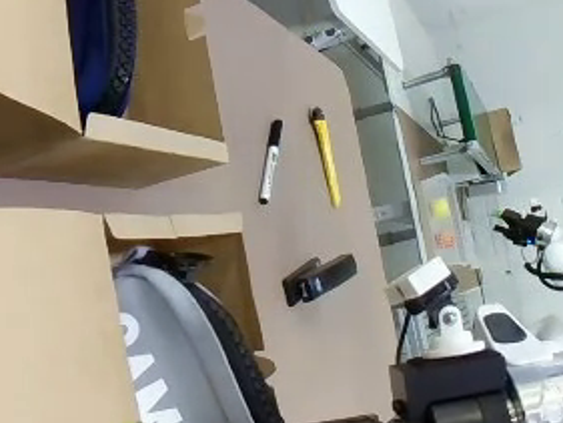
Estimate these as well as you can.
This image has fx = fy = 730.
<question>how far is it the black cap at (275, 131) to the surface at (285, 223)
[m] Answer in a sentence.</question>
<answer>I get 0.114 metres.</answer>
<question>how far is it the surface at (207, 189) to the yellow pen at (325, 151)
[m] Answer in a sentence.</question>
<answer>I get 0.380 metres.</answer>
<question>how far is it the surface at (5, 101) to the surface at (141, 53)
[m] Answer in a sentence.</question>
<answer>I get 0.196 metres.</answer>
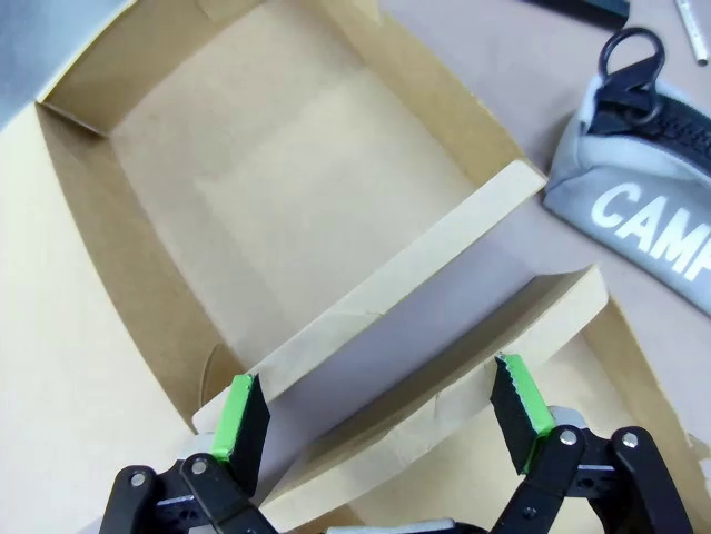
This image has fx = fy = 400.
<question>how far is it the cardboard box at (100, 238) to the surface at (287, 427)
[m] Answer in a sentence.</question>
<answer>I get 0.165 metres.</answer>
<question>how far is it the surface at (524, 431) to the surface at (614, 193)
[m] Answer in a sentence.</question>
<answer>I get 0.163 metres.</answer>
<question>how far is it the surface at (502, 398) to the surface at (88, 187)
[m] Answer in a sentence.</question>
<answer>I get 0.257 metres.</answer>
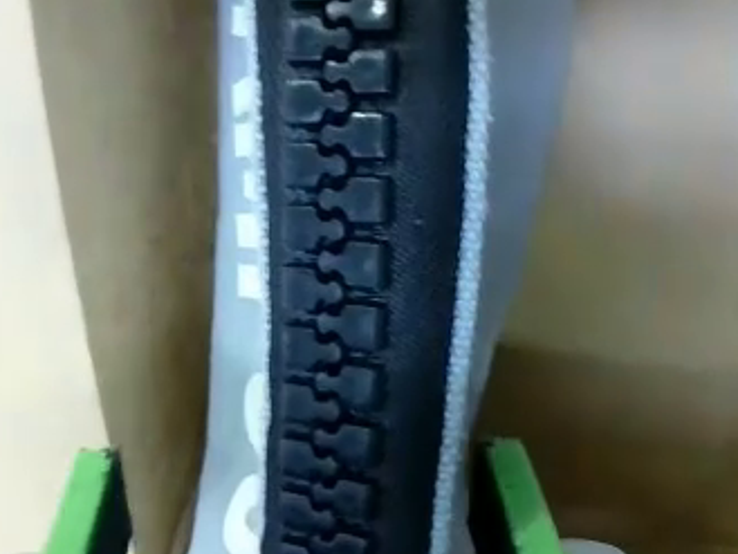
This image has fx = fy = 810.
<question>how far is it the grey zip pencil case at (353, 290) to the surface at (568, 238)
[m] Answer in a sentence.</question>
<answer>I get 0.126 metres.</answer>
<question>how far is it the surface at (126, 368) to the surface at (301, 442)
[m] Answer in a sentence.</question>
<answer>I get 0.086 metres.</answer>
<question>how far is it the surface at (142, 294) to the surface at (339, 41)
[m] Answer in a sentence.</question>
<answer>I get 0.104 metres.</answer>
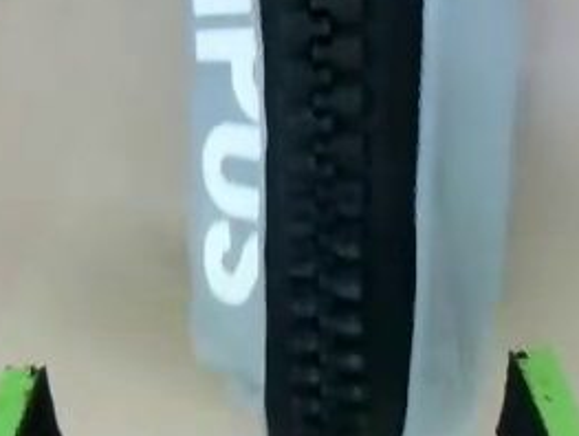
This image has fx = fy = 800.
<question>how far is it the case at (342, 51) to the surface at (124, 69)
[m] Answer in a sentence.</question>
<answer>I get 0.112 metres.</answer>
<question>how far is it the surface at (403, 230) to the surface at (31, 29)
[m] Answer in a sentence.</question>
<answer>I get 0.139 metres.</answer>
<question>how far is it the surface at (84, 16) to the surface at (384, 219)
[m] Answer in a sentence.</question>
<answer>I get 0.126 metres.</answer>
